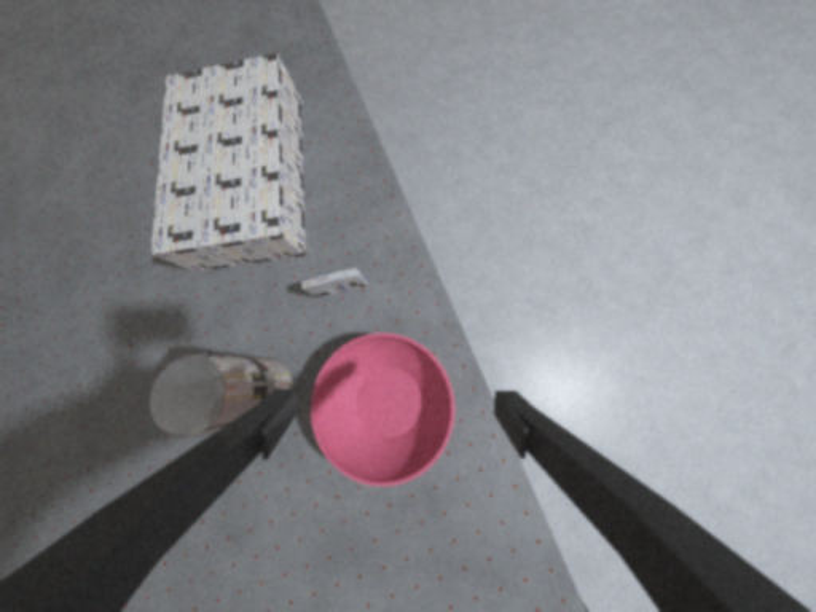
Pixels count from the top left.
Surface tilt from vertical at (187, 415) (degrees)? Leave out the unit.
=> 90
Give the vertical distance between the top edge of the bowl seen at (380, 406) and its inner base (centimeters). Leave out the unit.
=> 4
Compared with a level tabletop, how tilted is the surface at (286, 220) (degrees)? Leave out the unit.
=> 88
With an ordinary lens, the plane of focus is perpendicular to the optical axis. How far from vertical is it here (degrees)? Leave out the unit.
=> 76
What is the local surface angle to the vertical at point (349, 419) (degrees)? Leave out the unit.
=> 50
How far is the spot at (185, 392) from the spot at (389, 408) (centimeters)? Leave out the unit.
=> 19
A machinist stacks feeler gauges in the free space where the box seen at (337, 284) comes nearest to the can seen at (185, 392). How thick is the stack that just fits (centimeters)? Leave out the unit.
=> 9
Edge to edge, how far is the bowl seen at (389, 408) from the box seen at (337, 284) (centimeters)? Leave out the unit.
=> 7
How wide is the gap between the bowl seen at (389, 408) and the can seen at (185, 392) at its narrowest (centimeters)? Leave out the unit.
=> 4
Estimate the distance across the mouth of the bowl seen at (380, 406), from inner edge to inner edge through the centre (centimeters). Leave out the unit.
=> 14
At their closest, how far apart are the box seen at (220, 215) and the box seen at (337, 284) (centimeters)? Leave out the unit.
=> 5
